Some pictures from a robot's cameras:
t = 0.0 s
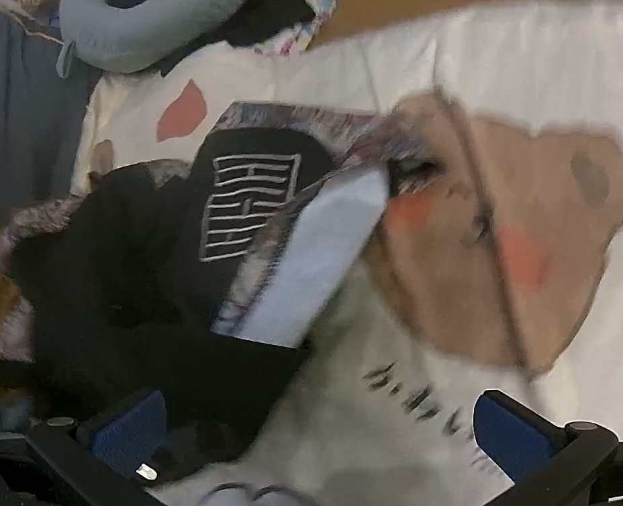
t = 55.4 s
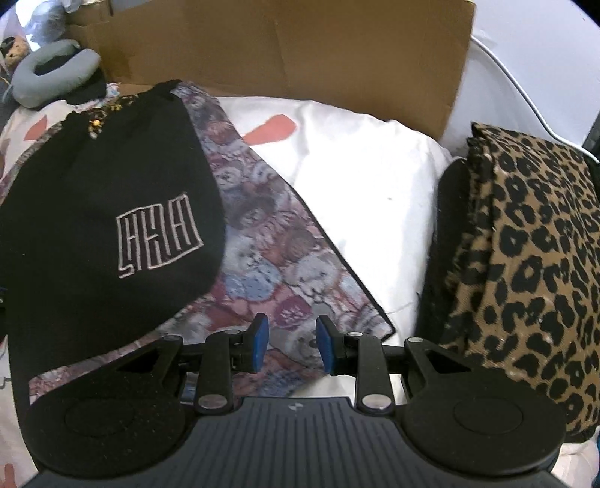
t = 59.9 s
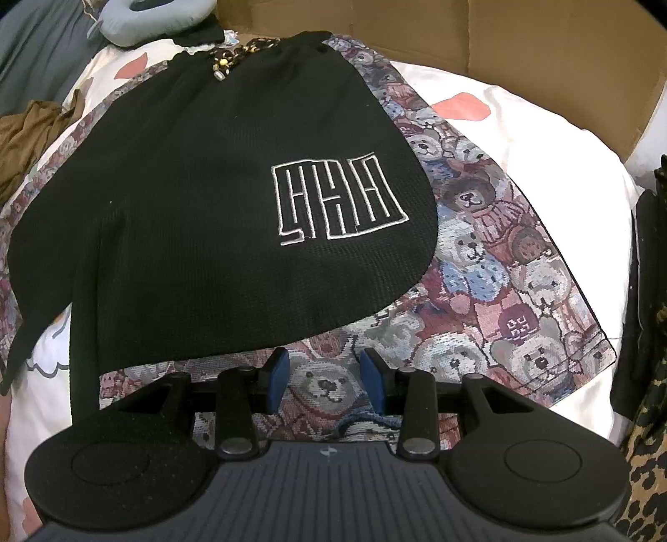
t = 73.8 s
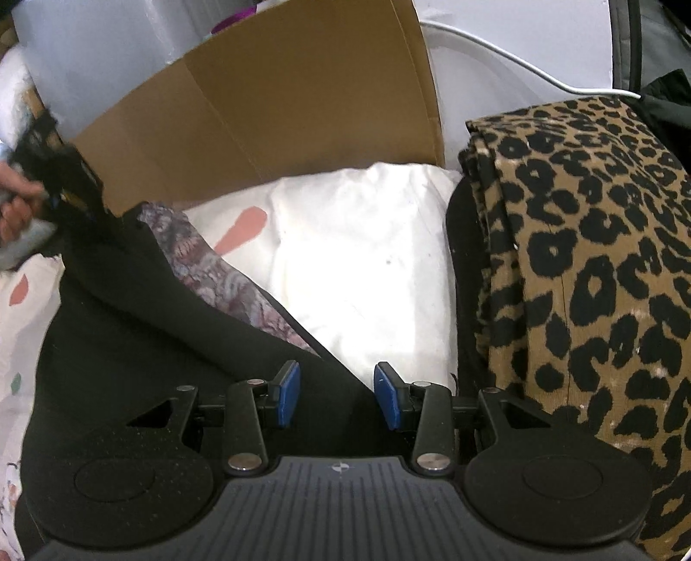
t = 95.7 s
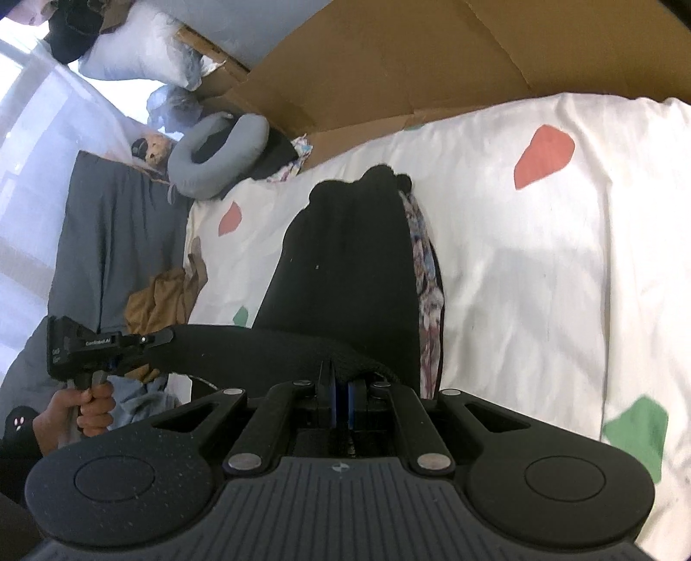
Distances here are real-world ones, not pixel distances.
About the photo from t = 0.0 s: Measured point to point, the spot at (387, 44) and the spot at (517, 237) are 0.250 m apart.
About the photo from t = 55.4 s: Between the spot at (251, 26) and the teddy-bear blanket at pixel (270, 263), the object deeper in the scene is the spot at (251, 26).
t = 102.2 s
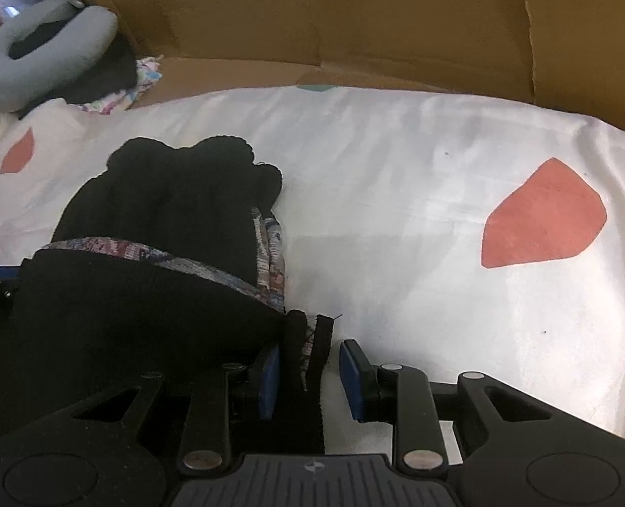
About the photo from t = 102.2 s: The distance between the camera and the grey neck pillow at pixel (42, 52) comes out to 0.385 m.
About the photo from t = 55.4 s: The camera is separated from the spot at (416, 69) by 0.247 m.
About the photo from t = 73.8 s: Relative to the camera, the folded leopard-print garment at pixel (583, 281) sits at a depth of 0.103 m.
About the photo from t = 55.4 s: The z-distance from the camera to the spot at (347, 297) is 0.189 m.
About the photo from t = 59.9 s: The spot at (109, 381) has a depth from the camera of 0.148 m.
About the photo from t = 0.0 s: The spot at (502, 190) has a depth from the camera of 0.293 m.
